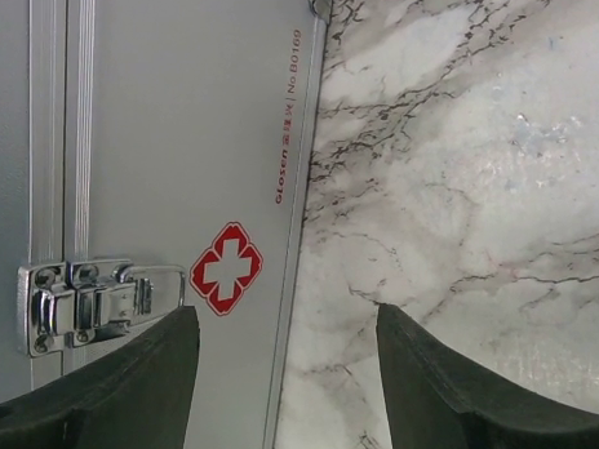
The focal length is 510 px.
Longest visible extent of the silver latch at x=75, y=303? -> Looks like 0.057m.
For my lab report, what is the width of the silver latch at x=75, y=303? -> It's about 0.027m across.
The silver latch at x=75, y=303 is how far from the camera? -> Approximately 0.157m.
